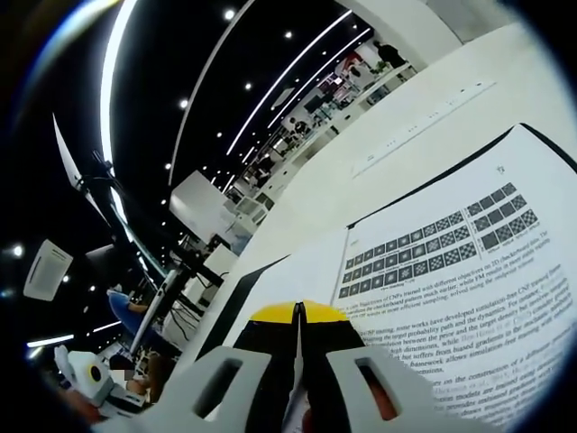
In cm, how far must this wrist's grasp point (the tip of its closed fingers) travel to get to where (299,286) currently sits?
5.3

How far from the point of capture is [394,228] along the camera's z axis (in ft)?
0.41

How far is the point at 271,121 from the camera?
5361 mm

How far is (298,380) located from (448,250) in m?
0.12

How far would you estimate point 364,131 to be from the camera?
0.46 meters

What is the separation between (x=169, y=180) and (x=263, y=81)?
333.7cm

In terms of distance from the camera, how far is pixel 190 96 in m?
2.21

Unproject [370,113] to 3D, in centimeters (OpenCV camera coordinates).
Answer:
(29.2, -41.7, 61.3)

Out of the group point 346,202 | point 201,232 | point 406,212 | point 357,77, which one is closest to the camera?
point 406,212

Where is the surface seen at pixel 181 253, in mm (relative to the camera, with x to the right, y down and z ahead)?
(-350, 101, 506)

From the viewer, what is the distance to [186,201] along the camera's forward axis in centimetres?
408.3

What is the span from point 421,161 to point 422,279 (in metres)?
0.14

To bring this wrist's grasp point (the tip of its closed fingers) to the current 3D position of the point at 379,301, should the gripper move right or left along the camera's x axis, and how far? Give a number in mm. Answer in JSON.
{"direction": "right", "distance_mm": 43}

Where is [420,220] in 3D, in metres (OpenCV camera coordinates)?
(0.083, 0.000, 0.108)

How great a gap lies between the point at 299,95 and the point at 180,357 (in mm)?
6387

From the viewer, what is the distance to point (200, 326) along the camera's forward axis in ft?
1.26

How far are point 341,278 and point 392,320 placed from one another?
6.2 centimetres

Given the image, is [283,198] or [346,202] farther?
[283,198]

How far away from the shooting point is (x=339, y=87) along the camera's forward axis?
3.84 meters

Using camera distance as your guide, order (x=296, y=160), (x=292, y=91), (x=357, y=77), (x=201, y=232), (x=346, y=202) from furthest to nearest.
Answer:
(x=292, y=91) → (x=201, y=232) → (x=357, y=77) → (x=296, y=160) → (x=346, y=202)

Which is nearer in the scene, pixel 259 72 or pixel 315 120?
pixel 259 72

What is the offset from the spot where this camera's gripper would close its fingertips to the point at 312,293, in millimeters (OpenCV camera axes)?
(10, 0, 28)

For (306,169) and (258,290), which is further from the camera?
(306,169)

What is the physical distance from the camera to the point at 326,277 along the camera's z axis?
155 millimetres

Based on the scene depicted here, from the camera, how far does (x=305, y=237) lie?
278 millimetres

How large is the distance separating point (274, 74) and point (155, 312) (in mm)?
5183

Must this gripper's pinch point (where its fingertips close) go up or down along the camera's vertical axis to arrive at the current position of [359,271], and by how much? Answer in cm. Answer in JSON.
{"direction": "up", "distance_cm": 2.6}
